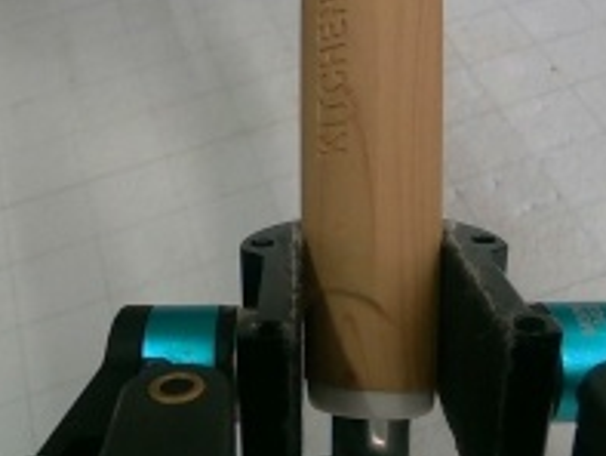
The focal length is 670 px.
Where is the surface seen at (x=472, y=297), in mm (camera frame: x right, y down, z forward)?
(19, 8, 77)

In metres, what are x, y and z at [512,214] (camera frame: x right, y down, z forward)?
(0.054, -0.003, 0.174)

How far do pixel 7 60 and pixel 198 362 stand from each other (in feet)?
0.616

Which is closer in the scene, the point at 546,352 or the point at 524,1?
the point at 546,352

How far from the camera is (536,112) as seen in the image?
194 mm

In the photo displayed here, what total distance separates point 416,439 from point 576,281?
0.189 ft

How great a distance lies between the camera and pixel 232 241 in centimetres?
17.6

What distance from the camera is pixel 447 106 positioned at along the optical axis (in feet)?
0.648

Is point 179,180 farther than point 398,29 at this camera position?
Yes

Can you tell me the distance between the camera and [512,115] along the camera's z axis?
194mm

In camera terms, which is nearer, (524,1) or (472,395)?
(472,395)

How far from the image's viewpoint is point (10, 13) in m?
0.238

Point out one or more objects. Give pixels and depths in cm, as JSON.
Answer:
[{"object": "wooden-handled utensil", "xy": [370, 103], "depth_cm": 8.5}]

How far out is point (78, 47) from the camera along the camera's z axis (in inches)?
8.86

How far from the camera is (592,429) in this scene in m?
0.065

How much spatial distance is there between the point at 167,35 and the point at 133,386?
0.588 ft

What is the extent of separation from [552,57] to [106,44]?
0.143 meters

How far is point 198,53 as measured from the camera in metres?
0.219
